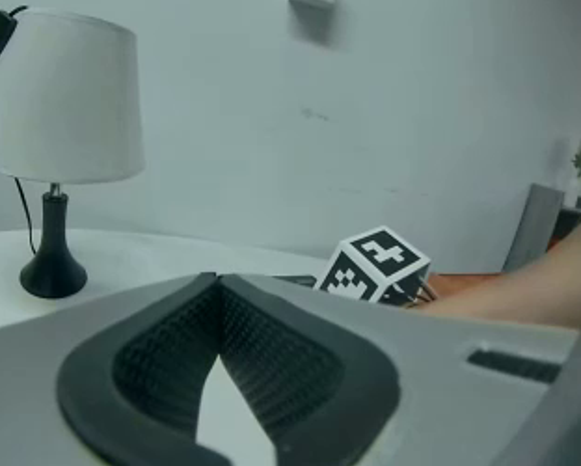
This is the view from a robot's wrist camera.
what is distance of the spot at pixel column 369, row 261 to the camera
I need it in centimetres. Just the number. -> 26.2
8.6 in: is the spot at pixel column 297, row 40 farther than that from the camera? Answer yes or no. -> Yes.
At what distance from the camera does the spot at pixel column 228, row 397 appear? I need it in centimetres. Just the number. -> 31.8
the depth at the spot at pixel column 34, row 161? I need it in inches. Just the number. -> 7.3
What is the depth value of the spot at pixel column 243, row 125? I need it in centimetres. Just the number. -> 52.6
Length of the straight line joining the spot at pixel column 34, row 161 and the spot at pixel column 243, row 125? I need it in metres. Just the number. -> 0.402
